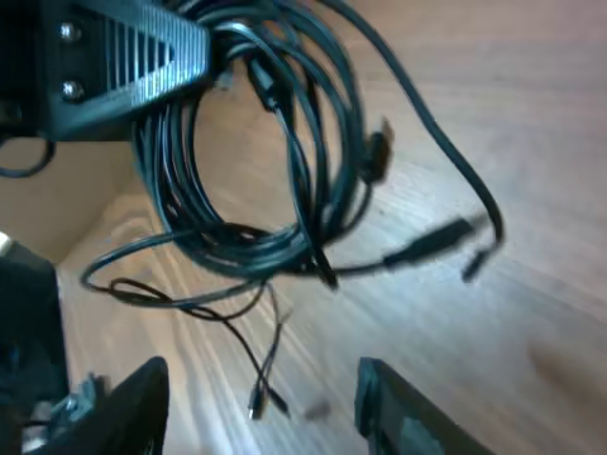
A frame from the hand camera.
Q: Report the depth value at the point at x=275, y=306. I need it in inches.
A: 15.0 in.
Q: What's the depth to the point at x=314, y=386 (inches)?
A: 12.3 in.
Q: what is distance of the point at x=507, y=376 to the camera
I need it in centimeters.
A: 24.7 cm.
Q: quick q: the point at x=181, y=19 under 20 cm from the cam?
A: Yes.
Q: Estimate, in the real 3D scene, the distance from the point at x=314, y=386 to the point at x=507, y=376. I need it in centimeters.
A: 13.3 cm.
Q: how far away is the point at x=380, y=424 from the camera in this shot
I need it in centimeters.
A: 8.2 cm.
